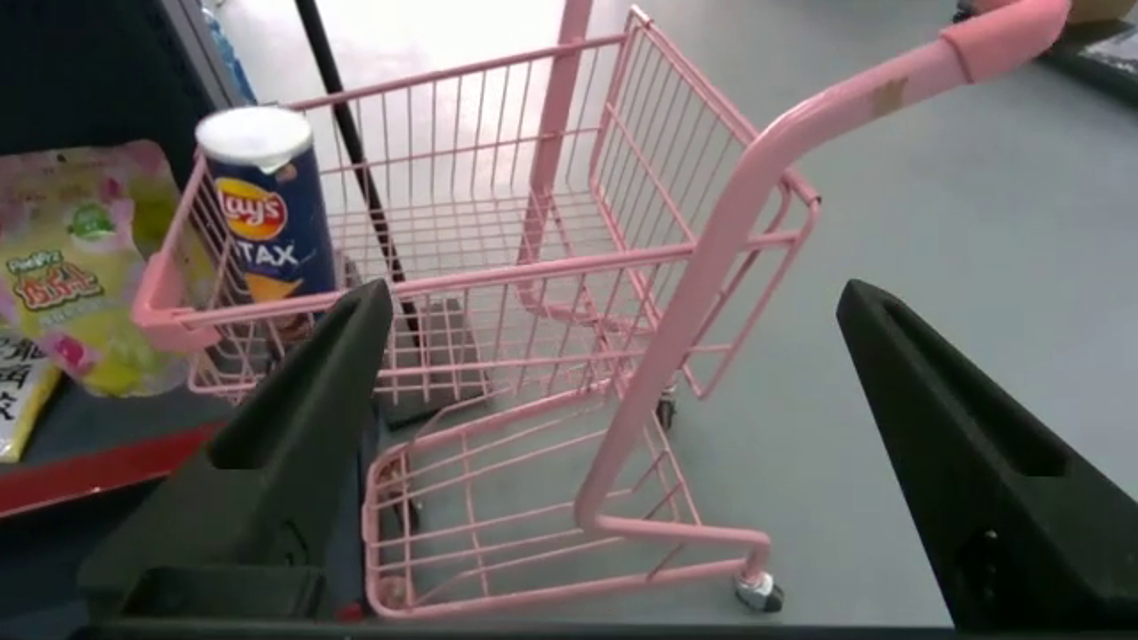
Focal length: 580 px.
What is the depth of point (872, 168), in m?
1.807
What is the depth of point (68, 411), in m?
0.595
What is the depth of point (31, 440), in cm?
57.4
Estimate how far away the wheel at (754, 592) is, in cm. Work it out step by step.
Real span ~ 7.6 cm
Edge pixels: (737, 592), (783, 592)
Span in the image = 783 - 737 = 46 px
Depth = focal length * real span / span in the image = 580 * 7.6 / 46 = 95.8 cm
